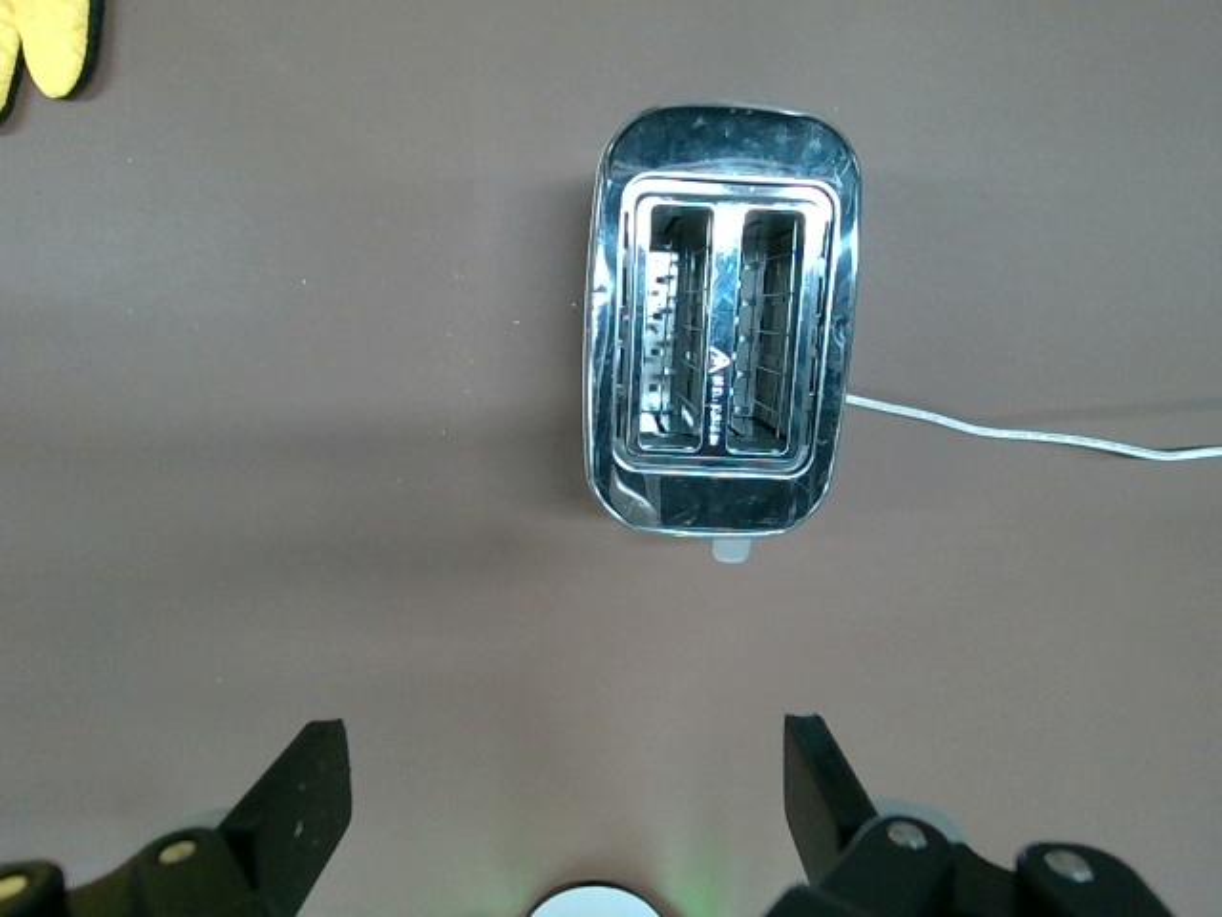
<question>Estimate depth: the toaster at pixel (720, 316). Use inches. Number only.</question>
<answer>16.7</answer>
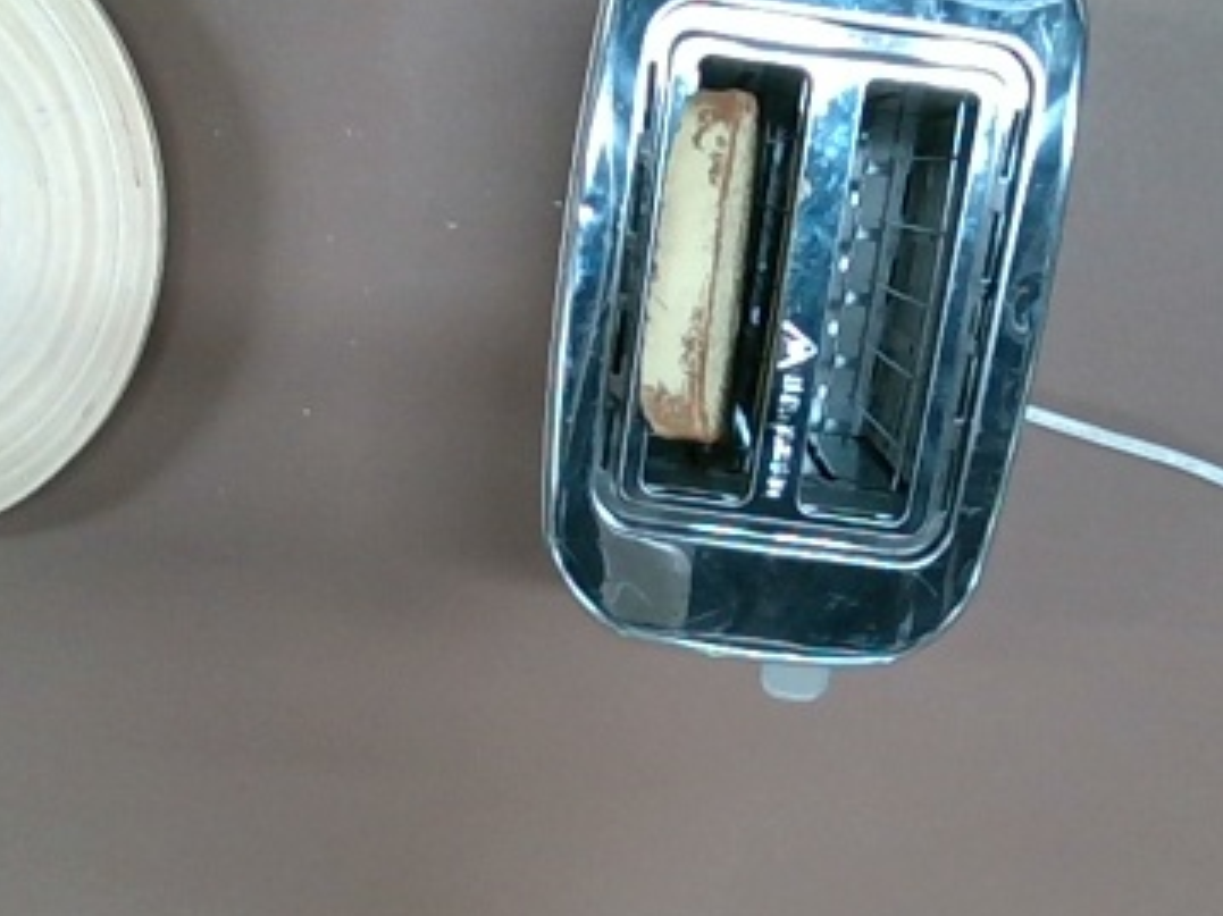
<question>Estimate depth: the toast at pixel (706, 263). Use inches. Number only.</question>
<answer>14.8</answer>
